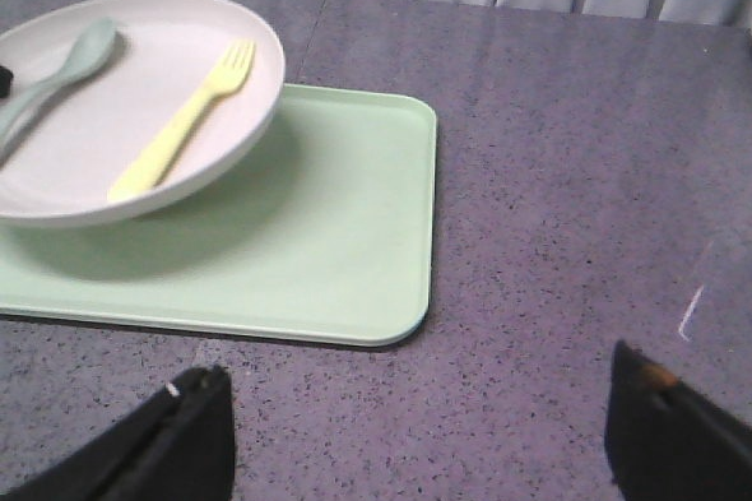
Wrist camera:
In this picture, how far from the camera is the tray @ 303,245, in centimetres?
40.8cm.
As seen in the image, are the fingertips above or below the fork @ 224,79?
Below.
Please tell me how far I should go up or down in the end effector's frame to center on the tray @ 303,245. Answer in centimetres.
7.8cm down.
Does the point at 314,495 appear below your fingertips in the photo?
Yes.
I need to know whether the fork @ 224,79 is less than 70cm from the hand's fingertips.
Yes.
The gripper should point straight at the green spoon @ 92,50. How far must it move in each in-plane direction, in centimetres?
22.9cm to the left and 3.6cm up.
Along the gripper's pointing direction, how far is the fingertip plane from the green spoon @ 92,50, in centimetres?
37.3cm.
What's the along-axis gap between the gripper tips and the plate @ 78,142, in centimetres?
32.3cm.
